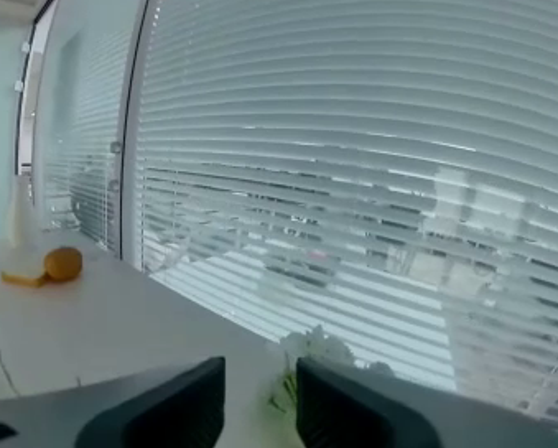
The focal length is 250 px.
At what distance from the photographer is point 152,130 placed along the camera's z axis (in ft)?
1.729

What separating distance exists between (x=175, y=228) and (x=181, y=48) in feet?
1.302

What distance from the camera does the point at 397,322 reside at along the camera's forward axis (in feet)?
1.058

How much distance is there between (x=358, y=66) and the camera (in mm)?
316

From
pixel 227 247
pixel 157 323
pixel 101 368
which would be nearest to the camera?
pixel 101 368

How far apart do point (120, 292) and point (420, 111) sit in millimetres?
602

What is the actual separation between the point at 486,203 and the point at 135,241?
726mm

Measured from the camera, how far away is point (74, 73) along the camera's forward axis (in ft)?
2.348

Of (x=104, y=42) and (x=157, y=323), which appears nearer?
(x=157, y=323)

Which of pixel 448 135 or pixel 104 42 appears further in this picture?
pixel 104 42

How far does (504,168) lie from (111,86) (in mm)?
893

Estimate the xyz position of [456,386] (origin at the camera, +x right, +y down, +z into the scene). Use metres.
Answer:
(0.265, 0.236, 0.280)

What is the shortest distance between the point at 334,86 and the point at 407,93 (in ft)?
0.335

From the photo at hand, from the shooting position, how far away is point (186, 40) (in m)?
0.453

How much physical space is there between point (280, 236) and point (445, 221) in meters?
0.243

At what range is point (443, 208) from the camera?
0.945 ft

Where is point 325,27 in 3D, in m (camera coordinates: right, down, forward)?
(0.071, -0.303, 0.327)

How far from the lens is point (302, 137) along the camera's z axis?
0.369 metres

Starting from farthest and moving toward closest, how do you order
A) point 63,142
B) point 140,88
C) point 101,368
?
1. point 63,142
2. point 140,88
3. point 101,368

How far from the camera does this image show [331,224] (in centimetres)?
36.1

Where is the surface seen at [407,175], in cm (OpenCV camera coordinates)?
(16.9, -6.5, 30.6)

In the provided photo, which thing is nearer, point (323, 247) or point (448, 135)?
point (448, 135)

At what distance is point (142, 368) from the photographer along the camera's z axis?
0.280 m
